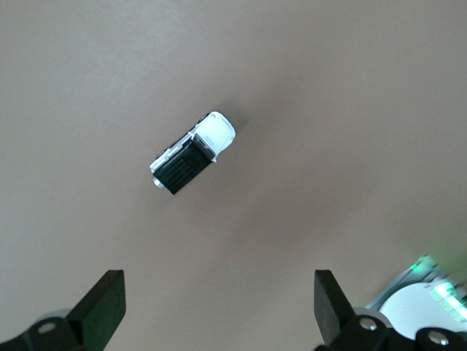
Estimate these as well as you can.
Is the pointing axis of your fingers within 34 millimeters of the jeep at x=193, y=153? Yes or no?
no
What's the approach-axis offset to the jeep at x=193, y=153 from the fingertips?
Around 10.6 inches to go.
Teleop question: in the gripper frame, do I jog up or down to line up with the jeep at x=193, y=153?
Shift up.
